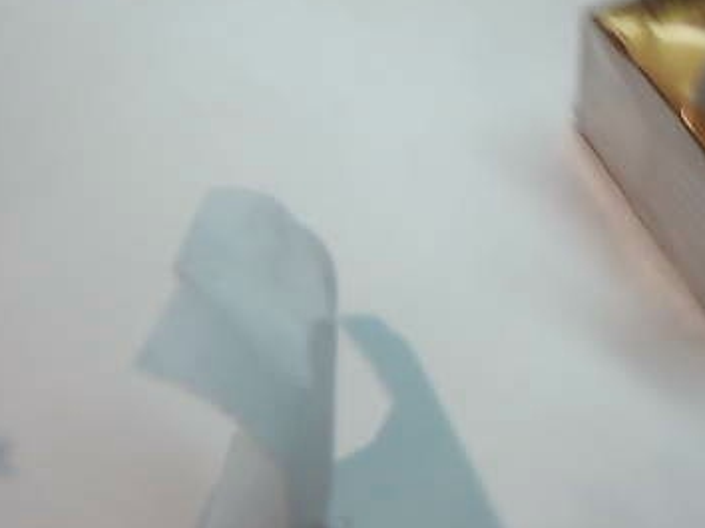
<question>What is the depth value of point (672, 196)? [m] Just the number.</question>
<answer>0.275</answer>
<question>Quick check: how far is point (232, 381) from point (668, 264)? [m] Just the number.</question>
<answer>0.148</answer>
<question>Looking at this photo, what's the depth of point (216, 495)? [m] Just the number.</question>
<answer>0.280</answer>
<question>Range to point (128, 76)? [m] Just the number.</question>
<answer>0.375</answer>
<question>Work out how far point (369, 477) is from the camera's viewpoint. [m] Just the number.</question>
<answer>0.280</answer>
